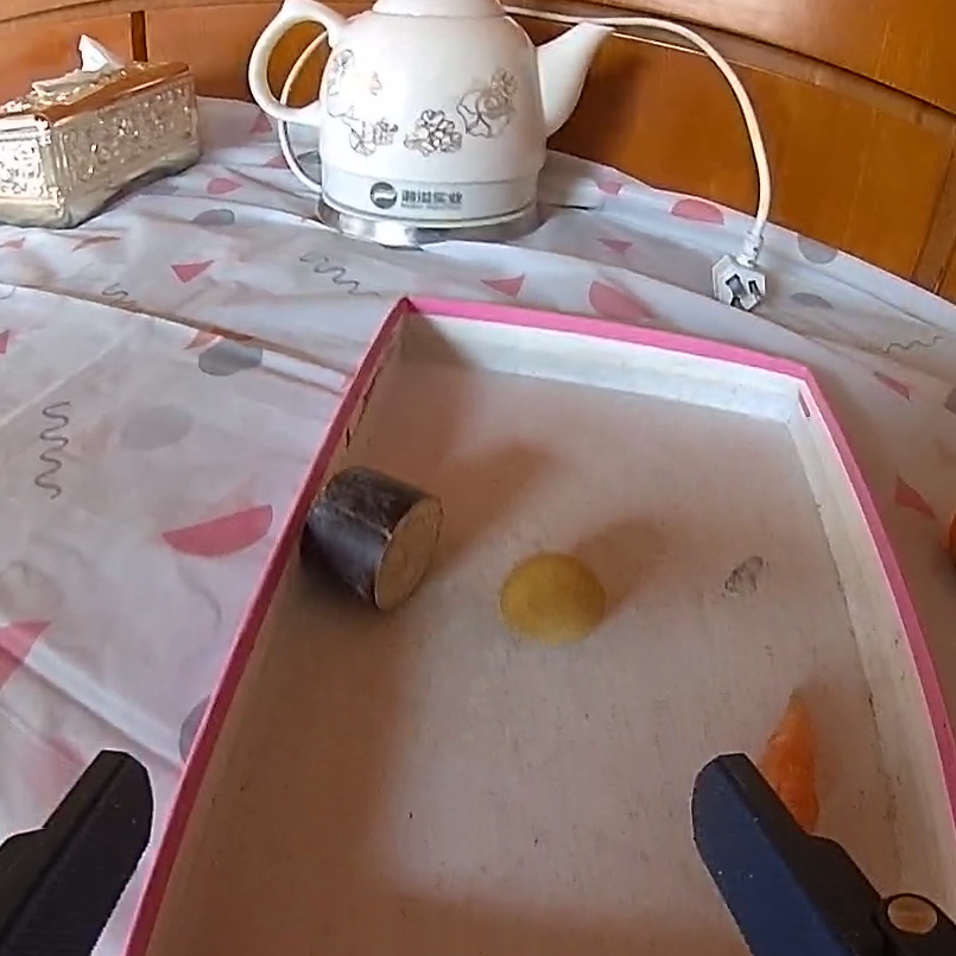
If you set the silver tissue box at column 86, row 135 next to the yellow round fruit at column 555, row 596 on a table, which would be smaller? yellow round fruit
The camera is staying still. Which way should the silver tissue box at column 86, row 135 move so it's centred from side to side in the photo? right
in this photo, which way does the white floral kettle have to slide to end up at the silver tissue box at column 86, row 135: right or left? left
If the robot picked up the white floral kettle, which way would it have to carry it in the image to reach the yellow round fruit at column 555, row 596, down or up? down
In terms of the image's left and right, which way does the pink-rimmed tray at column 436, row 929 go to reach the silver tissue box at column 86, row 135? left
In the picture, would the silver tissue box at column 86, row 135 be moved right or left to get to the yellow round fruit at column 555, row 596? right
